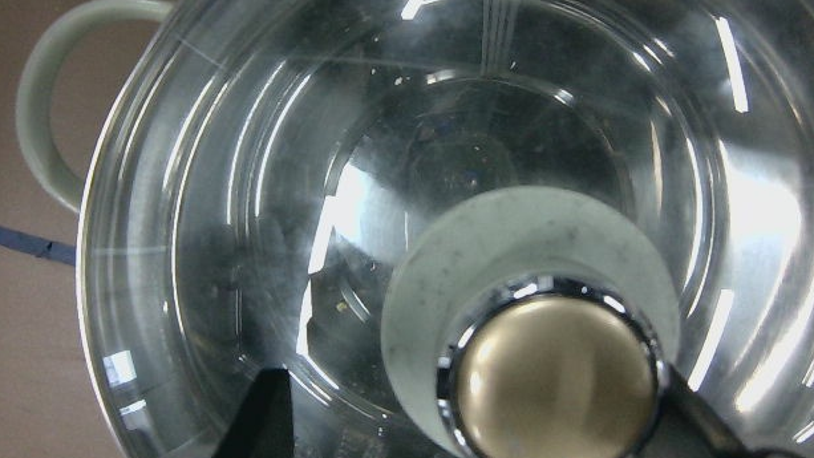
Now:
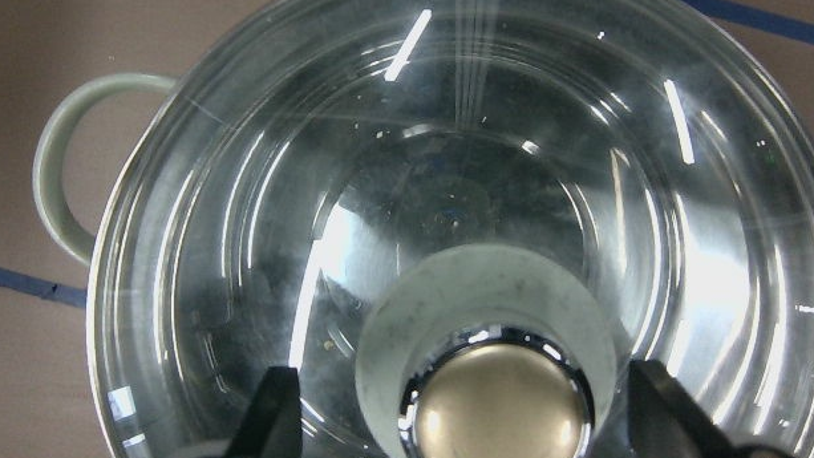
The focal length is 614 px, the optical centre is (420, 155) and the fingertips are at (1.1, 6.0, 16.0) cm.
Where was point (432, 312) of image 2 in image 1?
[470, 263]
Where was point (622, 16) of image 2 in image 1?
out of view
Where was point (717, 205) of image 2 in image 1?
[771, 155]
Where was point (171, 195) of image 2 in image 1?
[171, 136]
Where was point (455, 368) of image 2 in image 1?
[501, 325]
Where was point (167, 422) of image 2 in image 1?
[169, 386]
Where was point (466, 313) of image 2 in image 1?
[511, 264]
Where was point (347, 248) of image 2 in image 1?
[362, 205]
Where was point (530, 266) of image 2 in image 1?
[584, 211]
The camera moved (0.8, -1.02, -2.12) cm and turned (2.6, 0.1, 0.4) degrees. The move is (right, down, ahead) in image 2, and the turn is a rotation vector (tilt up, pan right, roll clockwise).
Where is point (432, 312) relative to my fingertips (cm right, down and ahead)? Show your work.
Match in image 1: (470, 263)
Lens distortion: small
With the camera's turn undone = (470, 263) rotated by (-2.6, -0.1, -0.4) degrees = (470, 292)
Shift in x = 470 - 432 = 38 px
Pixels from centre = 470 - 420 = 50 px
Depth = (focal length × move right - pixels from centre × move ahead) / shift = (614 × 0.8 - 50 × (-2.12)) / 38 = (491.2 - (-106)) / 38 = 597.2 / 38 = 15.7 cm
Right of the camera = (x - centre x) × depth / focal length = (432 - 420) × 15.7 / 614 = 0.3 cm
Down from the camera = (y - centre y) × depth / focal length = (312 - 155) × 15.7 / 614 = 4.0 cm
From the fingertips = (right, down, depth) - fingertips = (0.3, 4.0, 15.7) - (1.1, 6.0, 16.0) = (-0.8, -2.0, -0.3) cm
Would the fingertips close on that exact spot? no
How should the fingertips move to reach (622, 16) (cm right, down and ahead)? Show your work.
Match in image 1: out of view, so can't triangulate
Estimated depth ≈ 19.0 cm
Right of the camera = (x - centre x) × depth / focal length = (622 - 420) × 19.0 / 614 = 6.3 cm
Down from the camera = (y - centre y) × depth / focal length = (16 - 155) × 19.0 / 614 = -4.3 cm
From the fingertips = (right, down, depth) - fingertips = (6.3, -4.3, 19.0) - (1.1, 6.0, 16.0) = (5.2, -10.3, 3.0) cm
Would the fingertips close on that exact spot? no
